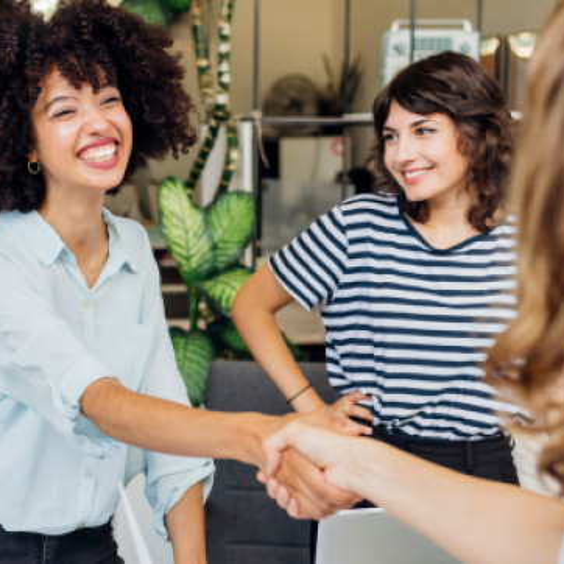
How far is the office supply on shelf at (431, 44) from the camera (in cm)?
322.9
